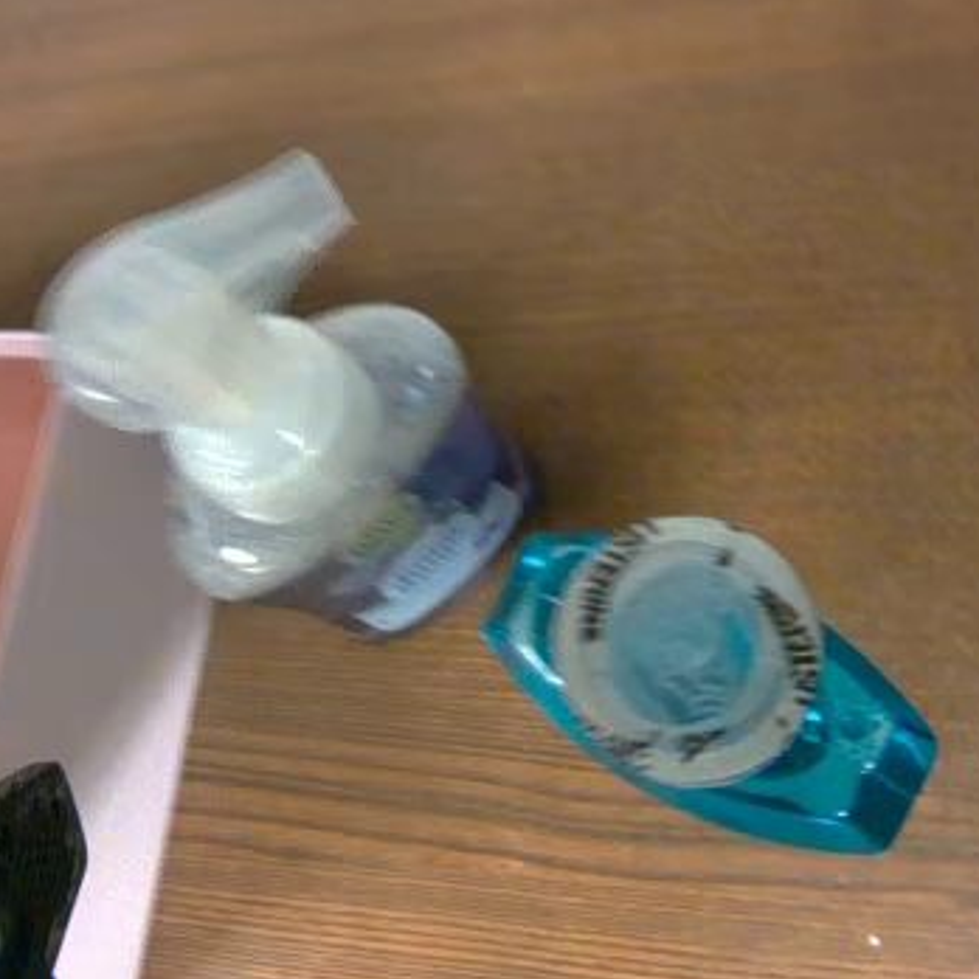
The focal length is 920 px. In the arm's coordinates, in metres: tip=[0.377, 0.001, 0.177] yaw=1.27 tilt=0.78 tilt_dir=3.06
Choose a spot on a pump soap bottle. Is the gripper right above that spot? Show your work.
Pump soap bottle: pixel (350, 488)
Going straight down, the gripper lands at: (647, 799)
Offset right in the image ≈ -0.053 m
Offset up in the image ≈ 0.064 m
Image right, in the arm's axes = (cos(yaw), sin(yaw)) = (cos(1.27), sin(1.27)) = (0.296, 0.955)
Image up, in the arm's axes = (-sin(yaw), cos(yaw)) = (-0.955, 0.296)
Move = offset right * image right + offset up * image up = -0.053 * (0.296, 0.955) + 0.064 * (-0.955, 0.296) = (-0.077, -0.032) m
Goal = tip + move = (0.377, 0.001) + (-0.077, -0.032) = (0.300, -0.031) m
Length of the move = sqrt((-0.077)^2 + (-0.032)^2) = 0.083 m
Lined up (within 0.02 m)? 0.083 >= 0.02, so no
